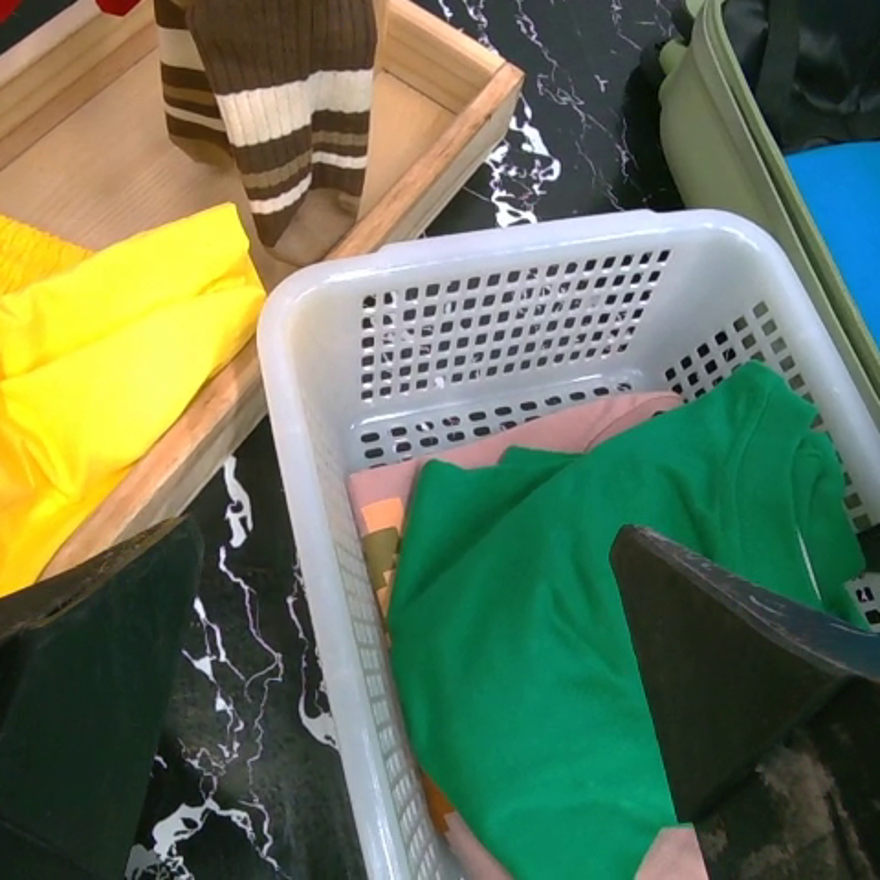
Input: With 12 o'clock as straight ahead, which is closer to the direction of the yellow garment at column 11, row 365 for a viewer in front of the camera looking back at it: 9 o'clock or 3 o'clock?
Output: 3 o'clock
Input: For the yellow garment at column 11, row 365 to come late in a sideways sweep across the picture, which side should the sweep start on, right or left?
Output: right
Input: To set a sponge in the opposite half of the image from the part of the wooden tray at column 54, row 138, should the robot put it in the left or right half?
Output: right
